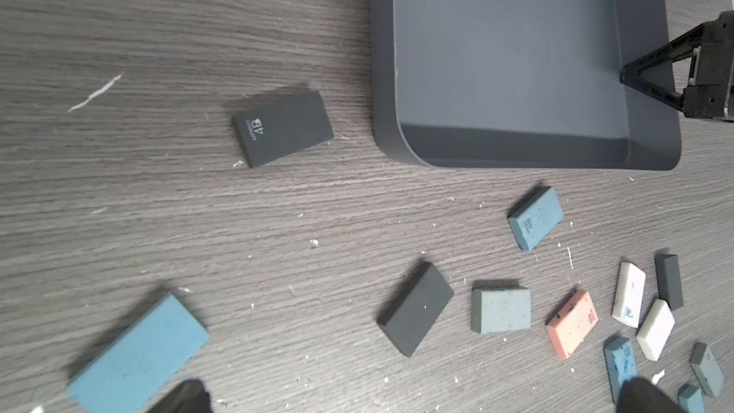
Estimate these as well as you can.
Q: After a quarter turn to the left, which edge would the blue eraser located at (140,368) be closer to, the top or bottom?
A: Bottom
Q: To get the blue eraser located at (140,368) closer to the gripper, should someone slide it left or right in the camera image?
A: Right
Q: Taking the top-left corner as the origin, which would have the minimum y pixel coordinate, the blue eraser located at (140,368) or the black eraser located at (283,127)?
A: The black eraser
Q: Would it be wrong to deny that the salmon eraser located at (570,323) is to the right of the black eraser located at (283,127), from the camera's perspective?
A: Yes
